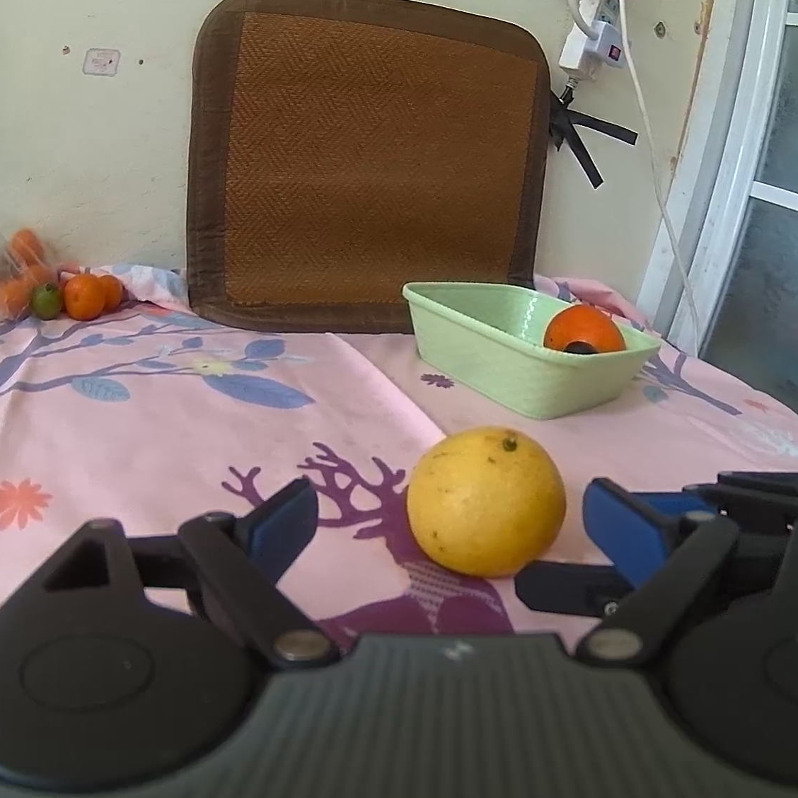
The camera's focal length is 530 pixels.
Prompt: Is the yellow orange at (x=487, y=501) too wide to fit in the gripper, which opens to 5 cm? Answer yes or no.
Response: yes

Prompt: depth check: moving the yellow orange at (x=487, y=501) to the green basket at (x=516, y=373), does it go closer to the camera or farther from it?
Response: farther

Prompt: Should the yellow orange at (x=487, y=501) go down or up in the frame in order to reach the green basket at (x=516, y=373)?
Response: up

